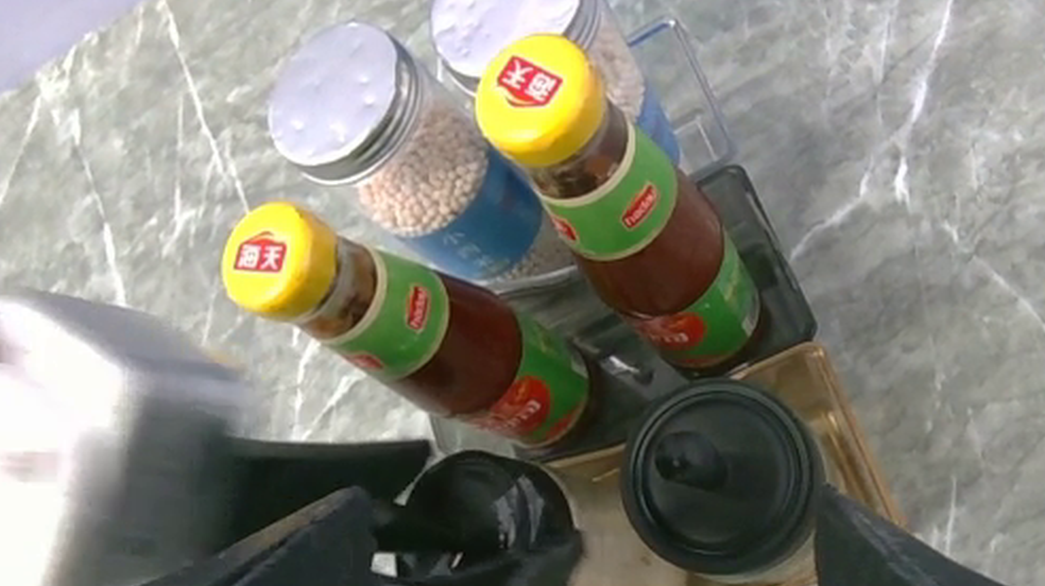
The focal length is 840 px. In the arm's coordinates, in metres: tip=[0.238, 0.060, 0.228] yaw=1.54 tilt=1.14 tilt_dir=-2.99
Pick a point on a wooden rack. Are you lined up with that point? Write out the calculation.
Wooden rack: pixel (857, 468)
Where the gripper would land, going straight down: (741, 550)
Offset right in the image ≈ 0.024 m
Offset up in the image ≈ 0.040 m
Image right, in the arm's axes = (cos(yaw), sin(yaw)) = (cos(1.54), sin(1.54)) = (0.031, 1.000)
Image up, in the arm's axes = (-sin(yaw), cos(yaw)) = (-1.000, 0.031)
Move = offset right × image right + offset up × image up = 0.024 × (0.031, 1.000) + 0.040 × (-1.000, 0.031) = (-0.039, 0.025) m
Goal = tip + move = (0.238, 0.060) + (-0.039, 0.025) = (0.199, 0.085) m
Distance to move = √((-0.039)² + 0.025²) = 0.046 m
Lined up (within 0.02 m)? 0.046 ≥ 0.02, so no
